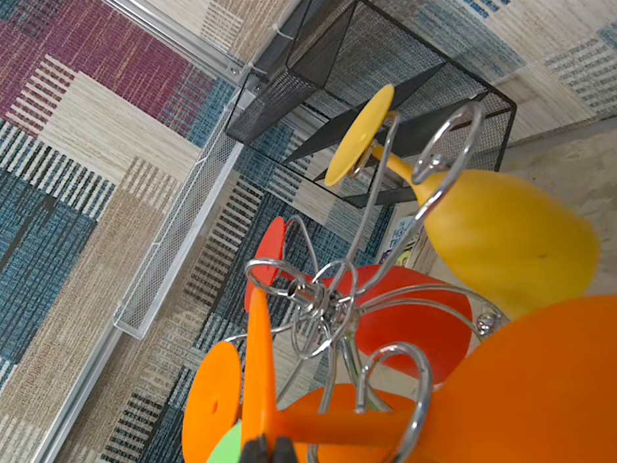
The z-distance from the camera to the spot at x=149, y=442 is 31 in.
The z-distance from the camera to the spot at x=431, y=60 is 25 in.
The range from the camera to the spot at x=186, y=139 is 33 in.
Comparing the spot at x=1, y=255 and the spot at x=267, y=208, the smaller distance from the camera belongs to the spot at x=1, y=255.
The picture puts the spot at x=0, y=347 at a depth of 28 in.
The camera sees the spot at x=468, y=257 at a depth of 12 in.
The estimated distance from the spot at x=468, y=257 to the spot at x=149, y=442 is 28 in.
